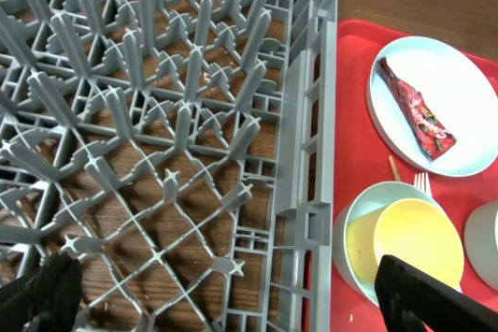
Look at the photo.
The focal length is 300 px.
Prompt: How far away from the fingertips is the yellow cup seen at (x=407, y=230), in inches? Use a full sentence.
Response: The separation between the fingertips and the yellow cup seen at (x=407, y=230) measures 7.8 inches.

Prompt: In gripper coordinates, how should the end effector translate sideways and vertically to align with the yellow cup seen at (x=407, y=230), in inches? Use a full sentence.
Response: The sideways and vertical offset from the gripper's axis to the yellow cup seen at (x=407, y=230) is 5.5 inches right and 3.0 inches down.

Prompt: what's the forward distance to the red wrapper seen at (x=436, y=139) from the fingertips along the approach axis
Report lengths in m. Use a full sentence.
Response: Counting only the direction the gripper points, the red wrapper seen at (x=436, y=139) is ahead of the jaw tips by 0.262 metres.

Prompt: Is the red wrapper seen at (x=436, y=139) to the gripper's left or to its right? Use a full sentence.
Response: The red wrapper seen at (x=436, y=139) is positioned to the gripper's right.

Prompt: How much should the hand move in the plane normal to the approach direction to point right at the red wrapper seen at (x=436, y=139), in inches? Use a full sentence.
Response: In the gripper's own frame, pointing the fingers straight at the red wrapper seen at (x=436, y=139) calls for a shift of 9.7 inches right and 2.3 inches down.

